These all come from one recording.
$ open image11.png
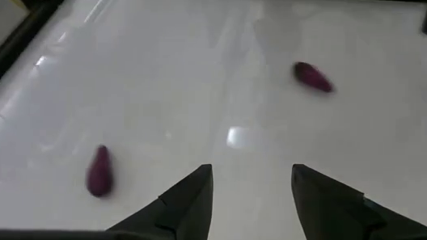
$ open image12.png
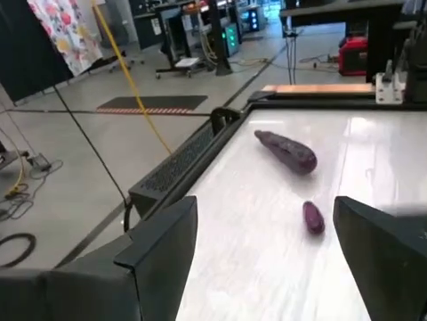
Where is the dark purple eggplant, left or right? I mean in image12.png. Right.
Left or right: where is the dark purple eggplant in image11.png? Left.
